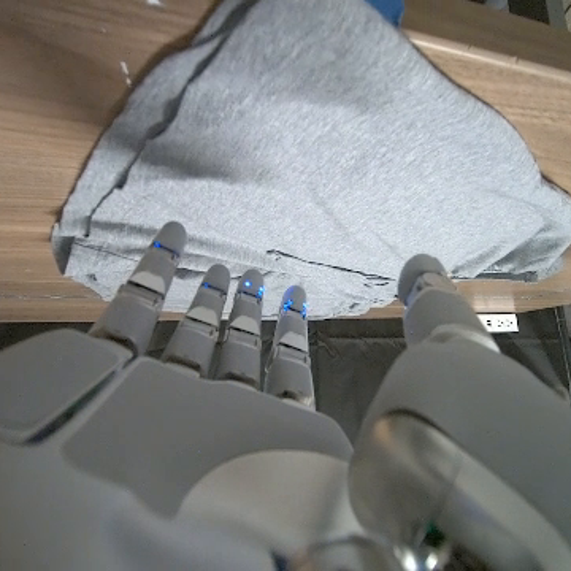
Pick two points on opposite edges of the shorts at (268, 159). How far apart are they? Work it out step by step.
Actual size ≈ 25.7 cm
Opposite edges: (89, 159), (533, 159)
Apparent size = 533 - 89 = 444 px
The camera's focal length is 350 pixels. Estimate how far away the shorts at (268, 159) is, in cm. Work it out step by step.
Depth = focal length * actual size / apparent size = 350 * 25.7 / 444 = 20.3 cm
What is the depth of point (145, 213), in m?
0.255
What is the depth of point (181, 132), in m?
0.170
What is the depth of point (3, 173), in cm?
20.8
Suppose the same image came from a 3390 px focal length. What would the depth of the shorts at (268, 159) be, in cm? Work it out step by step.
Depth = focal length * actual size / apparent size = 3390 * 25.7 / 444 = 196.2 cm
